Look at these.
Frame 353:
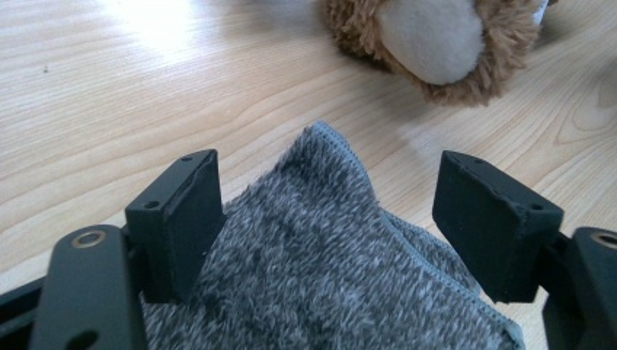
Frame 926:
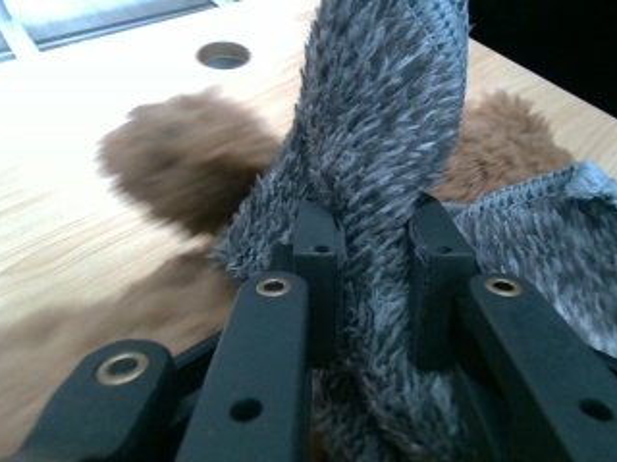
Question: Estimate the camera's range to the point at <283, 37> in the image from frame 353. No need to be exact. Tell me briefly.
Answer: Maybe 237 millimetres.

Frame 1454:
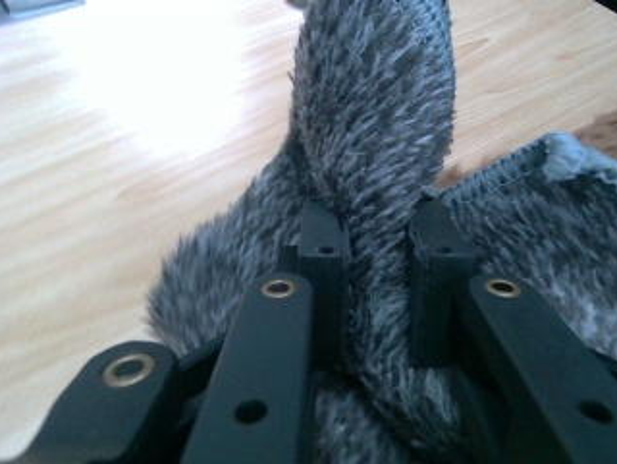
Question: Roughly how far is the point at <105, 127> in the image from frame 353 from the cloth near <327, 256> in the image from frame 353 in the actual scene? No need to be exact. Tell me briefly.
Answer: About 139 millimetres apart.

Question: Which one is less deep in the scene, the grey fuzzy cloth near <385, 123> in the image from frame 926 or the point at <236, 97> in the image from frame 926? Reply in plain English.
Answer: The grey fuzzy cloth near <385, 123> in the image from frame 926.

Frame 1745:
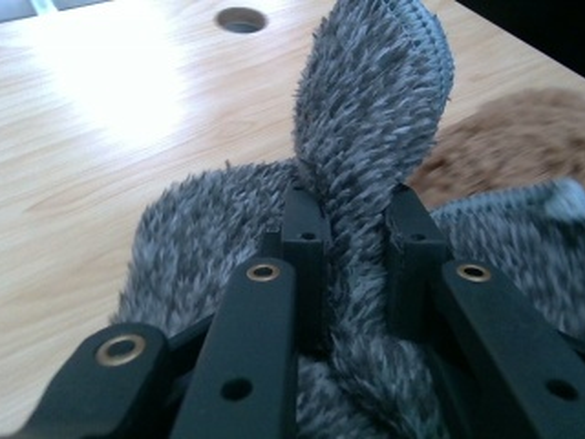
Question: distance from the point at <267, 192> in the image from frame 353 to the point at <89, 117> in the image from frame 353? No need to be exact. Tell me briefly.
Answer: Roughly 112 millimetres.

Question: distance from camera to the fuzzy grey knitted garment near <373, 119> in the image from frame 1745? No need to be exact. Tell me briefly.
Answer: Looks like 94 millimetres.

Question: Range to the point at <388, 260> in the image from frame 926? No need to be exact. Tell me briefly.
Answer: Around 95 millimetres.

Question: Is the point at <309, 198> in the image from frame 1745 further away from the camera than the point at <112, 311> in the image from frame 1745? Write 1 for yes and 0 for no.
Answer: 0

